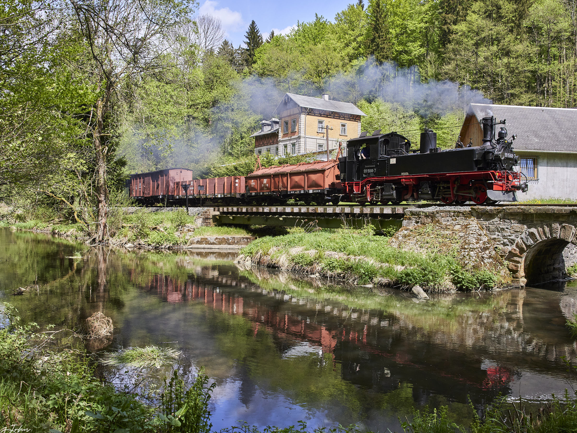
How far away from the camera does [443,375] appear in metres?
6.50

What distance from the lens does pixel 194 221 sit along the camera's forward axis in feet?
87.1

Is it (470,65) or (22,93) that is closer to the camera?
(22,93)

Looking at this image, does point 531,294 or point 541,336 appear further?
point 531,294

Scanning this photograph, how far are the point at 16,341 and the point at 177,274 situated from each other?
407 inches

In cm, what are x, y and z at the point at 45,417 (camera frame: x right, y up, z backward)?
(-212, -176, -382)

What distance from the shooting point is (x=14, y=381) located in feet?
15.2

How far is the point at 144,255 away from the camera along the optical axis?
21525mm

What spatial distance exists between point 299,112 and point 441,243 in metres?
34.1

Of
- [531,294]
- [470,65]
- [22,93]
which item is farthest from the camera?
[470,65]

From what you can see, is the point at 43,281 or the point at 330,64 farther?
the point at 330,64

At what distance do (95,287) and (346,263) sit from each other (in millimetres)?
7825

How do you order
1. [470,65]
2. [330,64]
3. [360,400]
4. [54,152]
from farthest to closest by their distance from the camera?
[330,64]
[470,65]
[54,152]
[360,400]

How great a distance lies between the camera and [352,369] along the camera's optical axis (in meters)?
6.83

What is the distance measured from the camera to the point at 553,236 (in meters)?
10.9

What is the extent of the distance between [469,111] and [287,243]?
1623cm

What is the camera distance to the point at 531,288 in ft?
42.1

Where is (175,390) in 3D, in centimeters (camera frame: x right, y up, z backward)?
(-116, -179, -446)

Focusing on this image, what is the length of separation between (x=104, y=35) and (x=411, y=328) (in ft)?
57.2

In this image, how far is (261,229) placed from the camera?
26.4 m

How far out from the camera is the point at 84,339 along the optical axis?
8.06 m

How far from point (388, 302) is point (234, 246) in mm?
14505

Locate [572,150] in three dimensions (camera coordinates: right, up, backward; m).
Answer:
(14.96, 3.48, -22.53)
